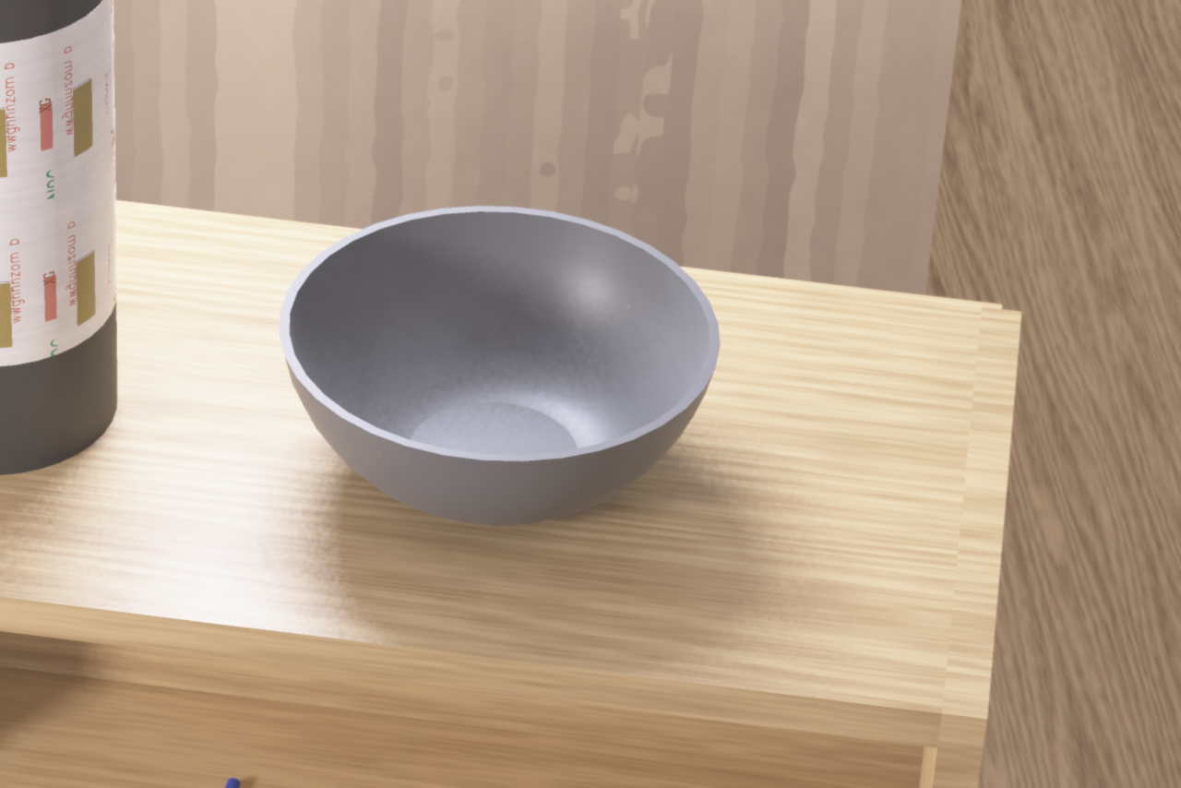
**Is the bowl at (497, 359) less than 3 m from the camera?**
Yes

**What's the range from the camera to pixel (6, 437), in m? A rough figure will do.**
Approx. 1.3 m

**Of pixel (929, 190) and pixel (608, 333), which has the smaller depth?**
Pixel (608, 333)

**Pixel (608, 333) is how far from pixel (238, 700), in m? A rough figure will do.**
Approx. 0.3 m

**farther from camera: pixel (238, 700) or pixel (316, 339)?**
Pixel (238, 700)

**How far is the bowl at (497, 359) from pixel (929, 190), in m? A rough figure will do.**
Approx. 0.7 m

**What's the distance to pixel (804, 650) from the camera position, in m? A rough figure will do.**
Approx. 1.2 m

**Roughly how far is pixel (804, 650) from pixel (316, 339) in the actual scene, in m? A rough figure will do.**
Approx. 0.2 m

